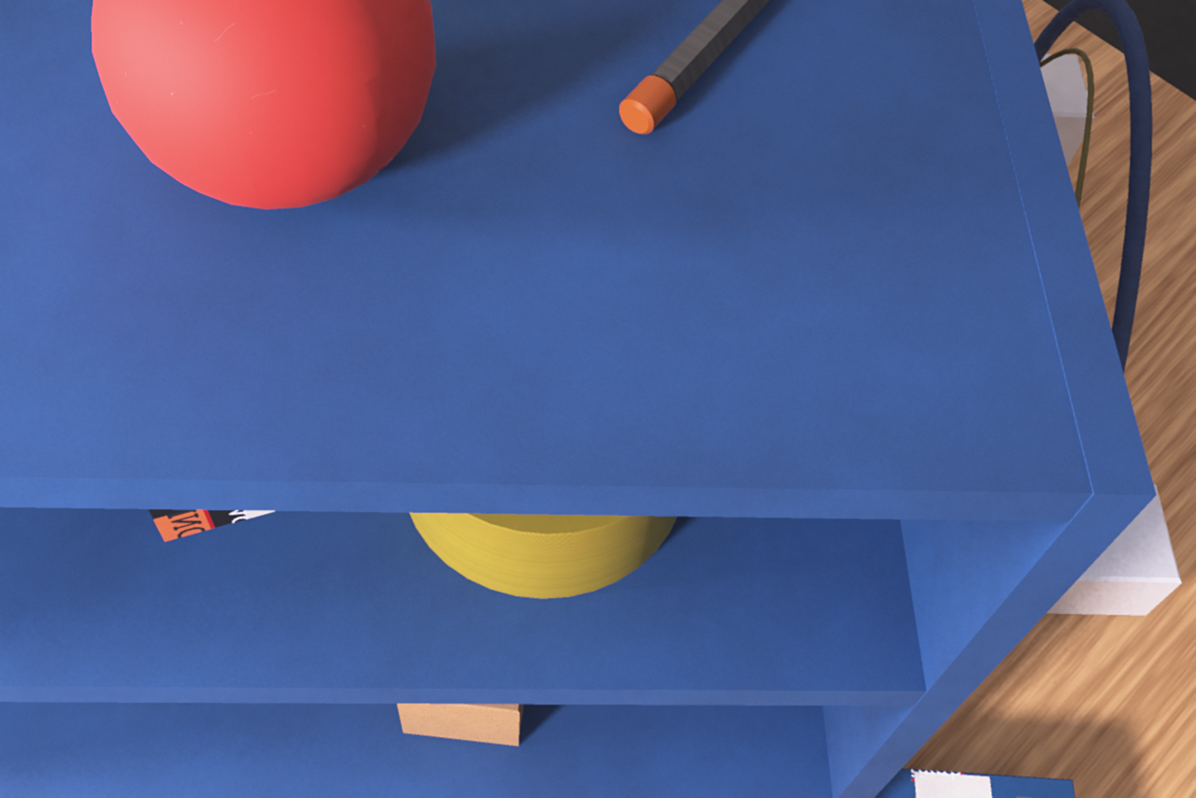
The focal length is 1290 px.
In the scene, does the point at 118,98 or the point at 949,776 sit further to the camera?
the point at 949,776

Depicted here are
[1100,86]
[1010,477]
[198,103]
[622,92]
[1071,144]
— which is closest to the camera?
[198,103]

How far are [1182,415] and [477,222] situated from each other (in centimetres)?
63.8

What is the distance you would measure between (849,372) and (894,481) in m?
0.030

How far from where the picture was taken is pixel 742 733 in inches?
21.18

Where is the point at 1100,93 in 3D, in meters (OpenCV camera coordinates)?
(0.375, -0.228, 0.966)

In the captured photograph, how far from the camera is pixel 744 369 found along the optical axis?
1.005 ft

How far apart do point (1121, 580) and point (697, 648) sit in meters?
0.383

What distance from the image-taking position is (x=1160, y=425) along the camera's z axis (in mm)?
813

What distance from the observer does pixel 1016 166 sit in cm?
34.5

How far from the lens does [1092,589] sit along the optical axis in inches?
27.92

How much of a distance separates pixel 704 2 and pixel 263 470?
0.188m

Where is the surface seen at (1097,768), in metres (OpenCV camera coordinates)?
(0.268, 0.199, 0.695)

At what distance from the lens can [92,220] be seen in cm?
31.7

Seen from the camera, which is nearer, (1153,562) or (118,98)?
(118,98)

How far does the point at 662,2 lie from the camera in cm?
37.1

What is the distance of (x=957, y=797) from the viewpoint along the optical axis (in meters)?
0.636

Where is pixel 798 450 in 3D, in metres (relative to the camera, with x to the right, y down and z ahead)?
(0.046, 0.012, 0.296)

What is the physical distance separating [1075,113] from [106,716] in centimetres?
65.0

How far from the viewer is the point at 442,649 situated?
0.407 m

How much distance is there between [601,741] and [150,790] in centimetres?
18.0

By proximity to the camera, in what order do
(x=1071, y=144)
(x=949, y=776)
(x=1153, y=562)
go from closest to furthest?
(x=949, y=776) < (x=1153, y=562) < (x=1071, y=144)
